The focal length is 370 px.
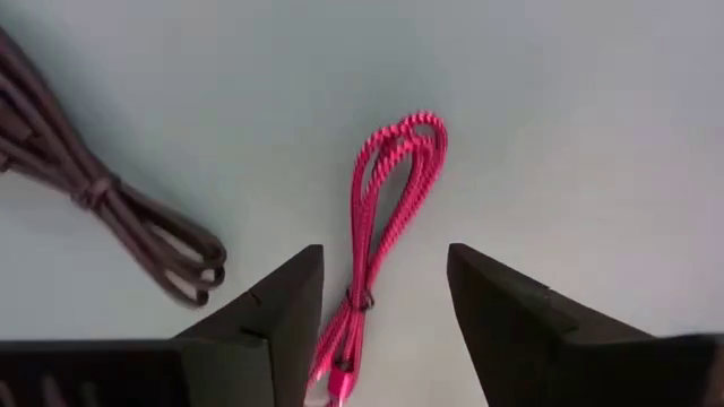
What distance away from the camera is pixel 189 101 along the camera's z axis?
116 mm

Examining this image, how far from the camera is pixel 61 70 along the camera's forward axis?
4.50 inches

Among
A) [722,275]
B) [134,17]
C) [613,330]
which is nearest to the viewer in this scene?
[613,330]

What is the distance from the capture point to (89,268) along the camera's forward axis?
0.499 ft

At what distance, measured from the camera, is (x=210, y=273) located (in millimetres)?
138

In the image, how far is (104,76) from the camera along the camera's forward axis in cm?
11.4

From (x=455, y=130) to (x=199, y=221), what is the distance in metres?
0.097

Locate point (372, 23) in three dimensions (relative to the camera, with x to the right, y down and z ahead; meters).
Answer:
(0.004, -0.050, 0.103)

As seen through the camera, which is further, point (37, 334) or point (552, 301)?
point (37, 334)

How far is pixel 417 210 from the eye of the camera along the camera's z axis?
12.9cm

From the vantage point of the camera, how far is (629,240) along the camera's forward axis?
12.8cm

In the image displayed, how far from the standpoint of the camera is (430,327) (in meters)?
0.151

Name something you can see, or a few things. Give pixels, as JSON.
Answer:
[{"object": "braided dark red cable", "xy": [385, 215]}]

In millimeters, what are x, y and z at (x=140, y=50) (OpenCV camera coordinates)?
(-66, -46, 110)

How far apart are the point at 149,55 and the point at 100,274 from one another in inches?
3.83

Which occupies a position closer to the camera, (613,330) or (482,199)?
(613,330)

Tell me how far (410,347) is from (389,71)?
11.2 centimetres
